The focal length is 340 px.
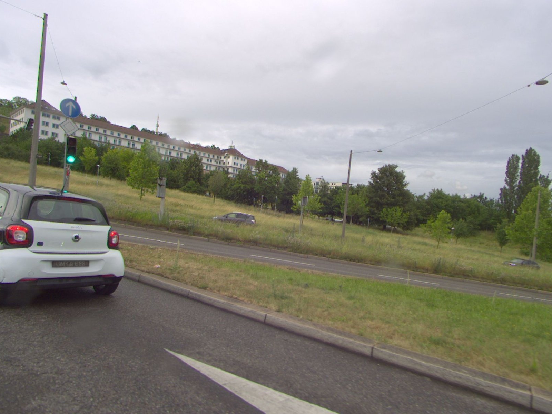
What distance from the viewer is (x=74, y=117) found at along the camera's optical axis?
442 inches

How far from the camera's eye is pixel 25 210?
4.38 meters

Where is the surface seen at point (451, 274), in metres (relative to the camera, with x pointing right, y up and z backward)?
(10.33, -3.80, -19.75)

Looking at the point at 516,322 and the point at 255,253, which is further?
the point at 255,253

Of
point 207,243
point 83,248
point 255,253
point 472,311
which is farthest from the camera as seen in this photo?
point 207,243

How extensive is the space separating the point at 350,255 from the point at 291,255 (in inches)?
137

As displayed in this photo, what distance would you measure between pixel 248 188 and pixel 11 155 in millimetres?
51195

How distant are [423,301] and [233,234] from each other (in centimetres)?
1320

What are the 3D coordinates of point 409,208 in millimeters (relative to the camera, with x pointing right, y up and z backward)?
(29795, -418, -75286)

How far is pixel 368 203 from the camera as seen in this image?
3021 inches

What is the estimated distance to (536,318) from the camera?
7984mm

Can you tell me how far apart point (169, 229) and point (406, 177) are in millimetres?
67724

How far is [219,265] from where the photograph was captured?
9661mm

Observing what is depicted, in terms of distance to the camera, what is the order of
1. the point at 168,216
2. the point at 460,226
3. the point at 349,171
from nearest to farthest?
the point at 168,216 → the point at 349,171 → the point at 460,226

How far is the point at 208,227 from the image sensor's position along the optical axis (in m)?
19.8

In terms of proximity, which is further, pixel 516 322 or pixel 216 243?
pixel 216 243

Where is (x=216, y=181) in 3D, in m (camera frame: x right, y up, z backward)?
(-10.85, 4.53, -62.85)

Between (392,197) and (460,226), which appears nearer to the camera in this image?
(460,226)

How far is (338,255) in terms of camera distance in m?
19.5

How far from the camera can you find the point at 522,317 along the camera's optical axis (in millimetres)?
7958

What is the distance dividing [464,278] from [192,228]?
1609 centimetres

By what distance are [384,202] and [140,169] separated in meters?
50.2

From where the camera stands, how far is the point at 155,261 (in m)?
8.59
